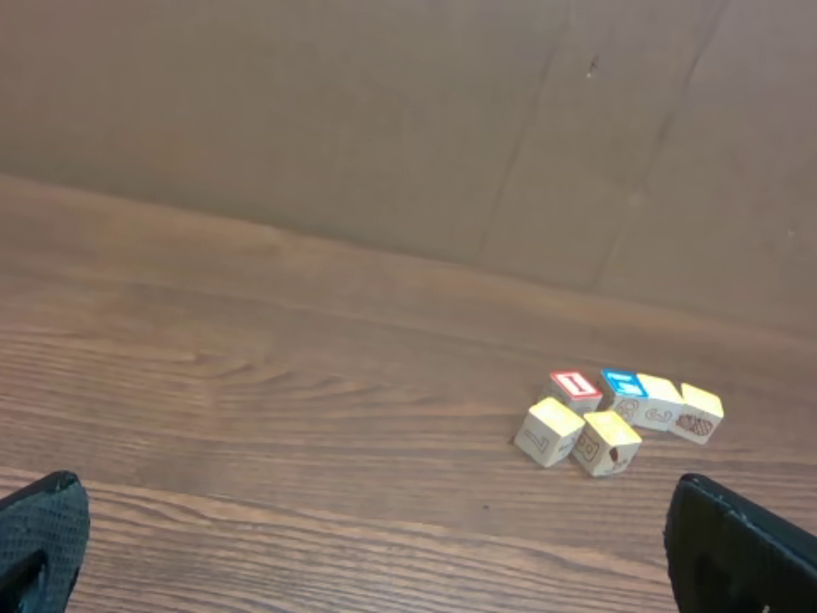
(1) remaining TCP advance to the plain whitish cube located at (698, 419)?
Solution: 27.1 centimetres
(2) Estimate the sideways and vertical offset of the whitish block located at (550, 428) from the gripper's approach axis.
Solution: Right: 11.8 centimetres, then down: 15.6 centimetres
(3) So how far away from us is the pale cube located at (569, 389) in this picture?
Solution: 39.8 centimetres
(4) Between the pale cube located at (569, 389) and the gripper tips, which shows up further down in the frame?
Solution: The gripper tips
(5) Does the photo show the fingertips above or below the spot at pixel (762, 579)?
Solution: Above
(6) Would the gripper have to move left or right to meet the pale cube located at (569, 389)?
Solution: Right
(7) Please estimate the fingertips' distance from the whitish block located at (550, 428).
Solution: 29.3 centimetres
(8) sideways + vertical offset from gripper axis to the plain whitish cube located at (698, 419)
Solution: Right: 25.2 centimetres, then down: 19.0 centimetres
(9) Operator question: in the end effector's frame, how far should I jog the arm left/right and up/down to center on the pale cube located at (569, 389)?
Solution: Right: 14.4 centimetres, then down: 15.5 centimetres
